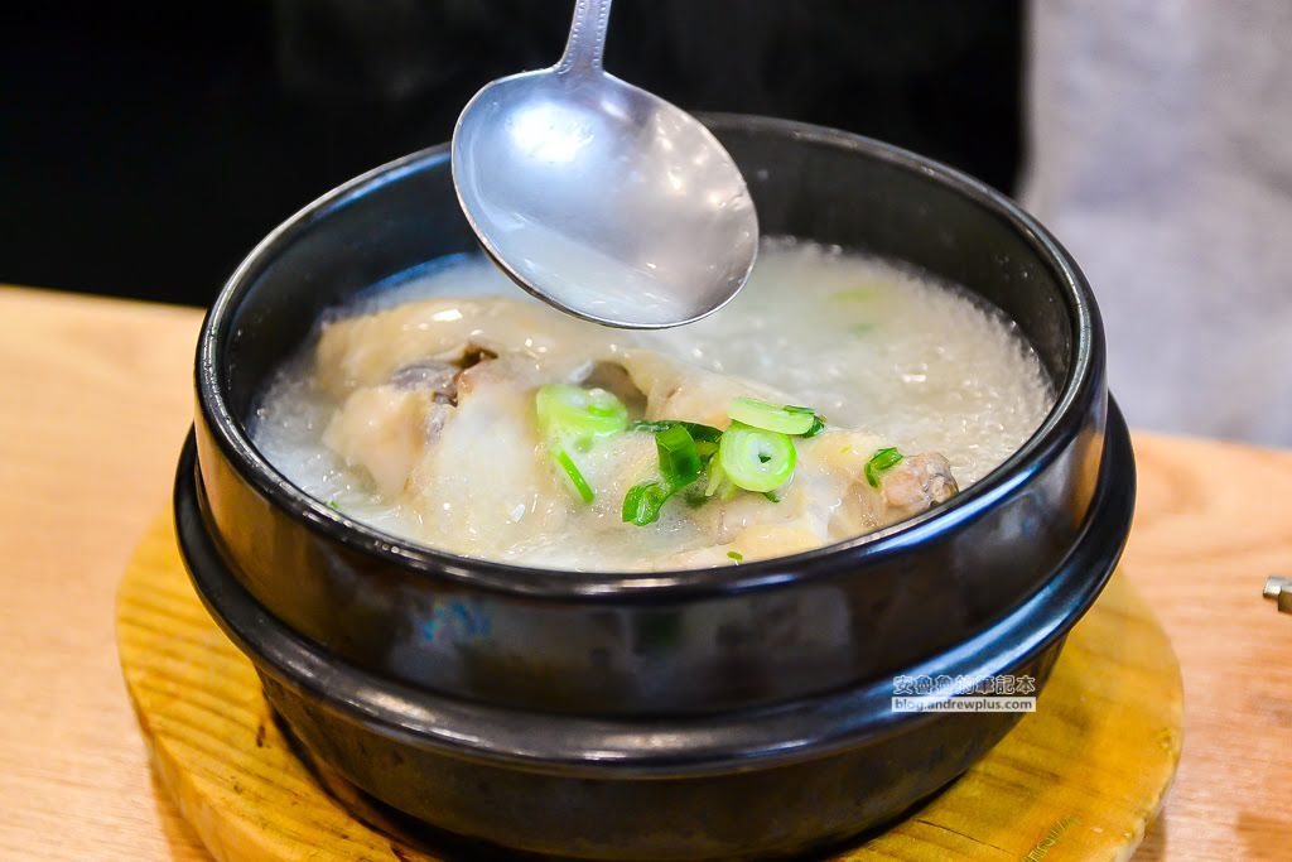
Query: What would the chicken piece at column 512, row 476 measure tip to tip? A rough figure will do. Say it as you would aloud.
Result: twelve centimetres
Query: What's the z-distance of the chicken piece at column 512, row 476 from the camera? A rough figure will do. Say it as you would aloud.
Result: thirty-nine centimetres
